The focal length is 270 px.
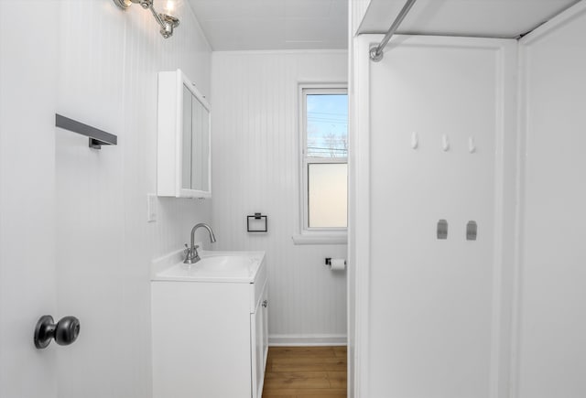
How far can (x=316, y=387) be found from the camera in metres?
1.79

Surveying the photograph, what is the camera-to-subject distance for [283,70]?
94.7 inches

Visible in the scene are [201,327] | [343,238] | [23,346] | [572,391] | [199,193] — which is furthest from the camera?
[343,238]

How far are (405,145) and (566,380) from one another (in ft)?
3.33

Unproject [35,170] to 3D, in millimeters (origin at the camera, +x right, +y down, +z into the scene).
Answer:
(-501, -55, 526)

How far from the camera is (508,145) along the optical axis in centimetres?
115

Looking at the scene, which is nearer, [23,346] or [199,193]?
[23,346]

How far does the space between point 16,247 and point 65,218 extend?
16.4 inches

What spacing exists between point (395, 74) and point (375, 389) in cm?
133

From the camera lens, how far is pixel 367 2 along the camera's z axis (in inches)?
37.9

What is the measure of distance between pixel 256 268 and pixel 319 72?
5.97ft

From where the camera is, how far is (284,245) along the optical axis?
7.90 feet

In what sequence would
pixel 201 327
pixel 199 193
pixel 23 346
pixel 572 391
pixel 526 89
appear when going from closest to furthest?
1. pixel 23 346
2. pixel 572 391
3. pixel 526 89
4. pixel 201 327
5. pixel 199 193

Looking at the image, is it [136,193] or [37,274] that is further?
[136,193]

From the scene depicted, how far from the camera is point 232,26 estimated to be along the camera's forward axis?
82.1 inches

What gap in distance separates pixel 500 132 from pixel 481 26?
430 millimetres

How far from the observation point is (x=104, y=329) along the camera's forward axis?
1.02m

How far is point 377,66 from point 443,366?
1307 mm

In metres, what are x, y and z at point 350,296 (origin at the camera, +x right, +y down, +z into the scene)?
(0.26, 0.45, 1.25)

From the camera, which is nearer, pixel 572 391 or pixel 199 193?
pixel 572 391

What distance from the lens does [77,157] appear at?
0.89 m

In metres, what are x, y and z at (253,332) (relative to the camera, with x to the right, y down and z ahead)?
(-0.20, 0.67, 1.37)

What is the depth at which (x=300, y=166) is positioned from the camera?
2426 mm
